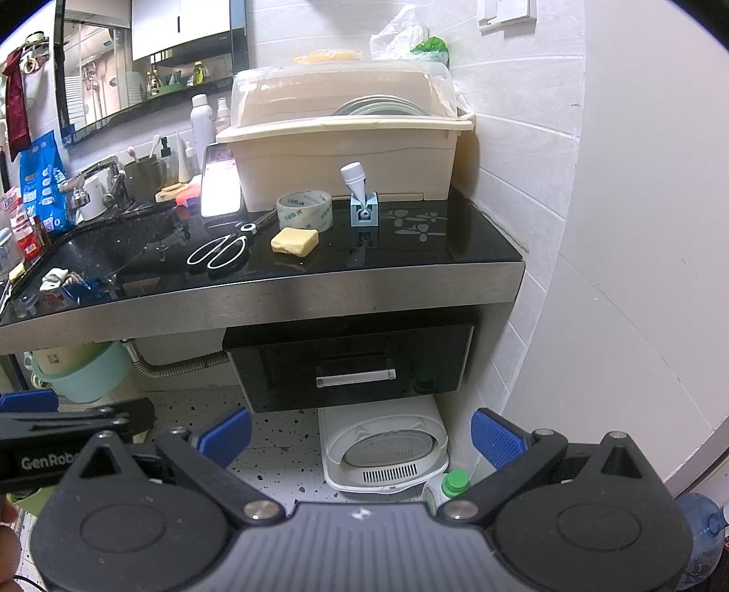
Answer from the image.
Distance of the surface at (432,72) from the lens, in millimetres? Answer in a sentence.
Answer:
The surface at (432,72) lies at roughly 532 millimetres from the camera.
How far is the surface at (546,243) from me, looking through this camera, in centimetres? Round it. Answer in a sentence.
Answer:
Looking through the camera, the surface at (546,243) is about 38 centimetres away.
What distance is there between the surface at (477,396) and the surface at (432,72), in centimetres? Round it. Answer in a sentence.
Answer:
In the real scene, the surface at (477,396) and the surface at (432,72) are separated by 68 centimetres, point to point.
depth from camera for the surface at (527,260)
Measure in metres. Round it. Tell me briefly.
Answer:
The depth of the surface at (527,260) is 0.43 metres.
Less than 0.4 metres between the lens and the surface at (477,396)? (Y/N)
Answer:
N
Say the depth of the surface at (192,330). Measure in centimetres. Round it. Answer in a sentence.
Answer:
The distance between the lens and the surface at (192,330) is 44 centimetres.
